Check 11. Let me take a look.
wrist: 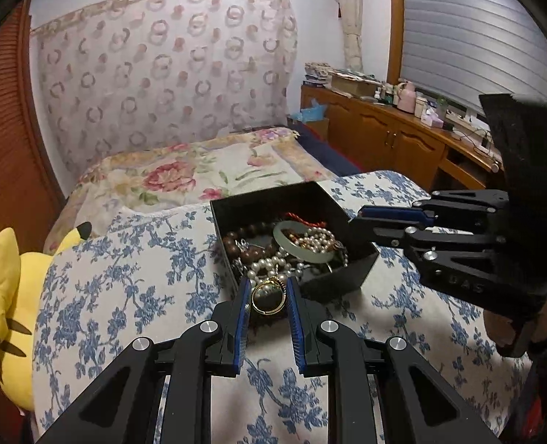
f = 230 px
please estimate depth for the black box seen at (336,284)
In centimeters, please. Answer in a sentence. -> Seen from the camera, the black box seen at (336,284) lies at a depth of 18.7 cm.
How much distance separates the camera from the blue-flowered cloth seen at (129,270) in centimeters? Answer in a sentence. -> From the look of it, the blue-flowered cloth seen at (129,270) is 22.5 cm from the camera.
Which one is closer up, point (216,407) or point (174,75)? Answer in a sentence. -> Of the two, point (216,407) and point (174,75), the one nearest the camera is point (216,407).
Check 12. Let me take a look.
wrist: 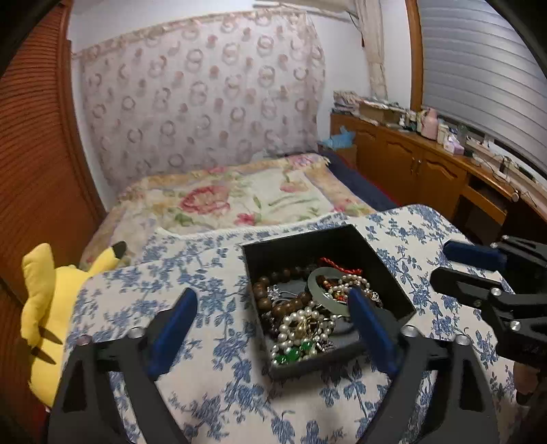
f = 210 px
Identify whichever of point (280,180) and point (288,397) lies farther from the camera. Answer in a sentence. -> In this photo, of point (280,180) and point (288,397), the more distant one is point (280,180).
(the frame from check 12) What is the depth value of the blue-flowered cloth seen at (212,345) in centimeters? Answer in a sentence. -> The blue-flowered cloth seen at (212,345) lies at roughly 18.3 cm from the camera.
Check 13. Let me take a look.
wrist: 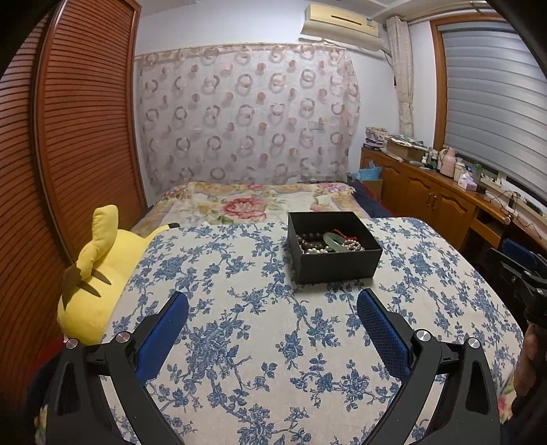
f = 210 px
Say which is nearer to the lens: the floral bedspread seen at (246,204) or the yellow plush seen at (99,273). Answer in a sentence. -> The floral bedspread seen at (246,204) and the yellow plush seen at (99,273) differ in depth, and the closer of them is the yellow plush.
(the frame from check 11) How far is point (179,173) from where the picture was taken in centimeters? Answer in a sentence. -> The camera is separated from point (179,173) by 96.8 cm.
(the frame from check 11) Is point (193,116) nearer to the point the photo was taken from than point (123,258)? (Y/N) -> N
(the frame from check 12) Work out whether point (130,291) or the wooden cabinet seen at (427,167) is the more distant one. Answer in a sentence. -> Measured from the camera, the farther of point (130,291) and the wooden cabinet seen at (427,167) is the wooden cabinet seen at (427,167).
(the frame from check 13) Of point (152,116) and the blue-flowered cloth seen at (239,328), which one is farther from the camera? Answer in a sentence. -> Out of the blue-flowered cloth seen at (239,328) and point (152,116), the one further from the camera is point (152,116).
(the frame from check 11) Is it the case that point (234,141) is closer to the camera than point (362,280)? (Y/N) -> N
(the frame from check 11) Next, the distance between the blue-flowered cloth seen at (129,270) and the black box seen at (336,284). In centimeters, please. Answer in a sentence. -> Between the blue-flowered cloth seen at (129,270) and the black box seen at (336,284), the distance is 23.1 cm.
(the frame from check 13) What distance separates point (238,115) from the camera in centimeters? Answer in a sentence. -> The z-distance from the camera to point (238,115) is 180.8 cm.
